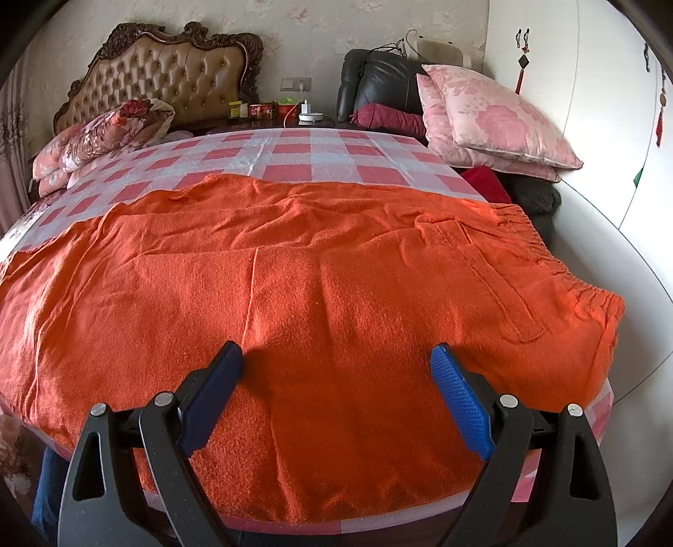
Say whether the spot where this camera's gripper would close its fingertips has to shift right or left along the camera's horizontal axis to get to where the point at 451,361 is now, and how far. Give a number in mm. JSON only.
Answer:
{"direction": "right", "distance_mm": 43}

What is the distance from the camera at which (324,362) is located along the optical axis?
105 mm

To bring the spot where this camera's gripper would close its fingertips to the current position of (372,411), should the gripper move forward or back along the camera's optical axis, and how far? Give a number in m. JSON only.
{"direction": "back", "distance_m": 0.036}

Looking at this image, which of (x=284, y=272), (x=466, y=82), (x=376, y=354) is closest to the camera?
(x=376, y=354)

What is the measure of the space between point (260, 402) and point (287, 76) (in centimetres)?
162.0

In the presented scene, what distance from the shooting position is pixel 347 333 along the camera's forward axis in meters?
0.11

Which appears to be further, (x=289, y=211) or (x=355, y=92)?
(x=355, y=92)

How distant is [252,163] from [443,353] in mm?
318

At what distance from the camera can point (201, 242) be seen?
0.526 ft

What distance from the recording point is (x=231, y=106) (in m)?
1.11

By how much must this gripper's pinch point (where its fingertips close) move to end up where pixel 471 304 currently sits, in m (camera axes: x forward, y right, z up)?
(0.004, 0.074, 0.023)

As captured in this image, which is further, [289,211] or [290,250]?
[289,211]

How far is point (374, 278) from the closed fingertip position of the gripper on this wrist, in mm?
42

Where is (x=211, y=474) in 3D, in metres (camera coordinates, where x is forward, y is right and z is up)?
(0.069, -0.048, -0.075)

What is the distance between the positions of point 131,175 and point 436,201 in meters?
0.45

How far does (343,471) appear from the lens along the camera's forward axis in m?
0.08

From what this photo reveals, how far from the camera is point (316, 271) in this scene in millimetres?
136

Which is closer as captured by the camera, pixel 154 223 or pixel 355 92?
pixel 154 223

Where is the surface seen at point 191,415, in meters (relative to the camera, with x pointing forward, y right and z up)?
(0.061, -0.044, -0.041)

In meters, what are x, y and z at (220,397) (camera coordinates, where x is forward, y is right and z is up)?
(0.081, -0.043, -0.043)

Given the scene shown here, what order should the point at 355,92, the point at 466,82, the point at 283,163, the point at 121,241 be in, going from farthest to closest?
the point at 355,92, the point at 466,82, the point at 283,163, the point at 121,241

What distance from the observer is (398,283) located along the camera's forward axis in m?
0.14

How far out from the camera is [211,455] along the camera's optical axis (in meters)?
0.07

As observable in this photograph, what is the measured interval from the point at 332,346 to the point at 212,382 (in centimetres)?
5.3

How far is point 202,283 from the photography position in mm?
133

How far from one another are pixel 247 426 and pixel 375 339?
66 mm

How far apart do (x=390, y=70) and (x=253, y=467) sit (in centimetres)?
130.5
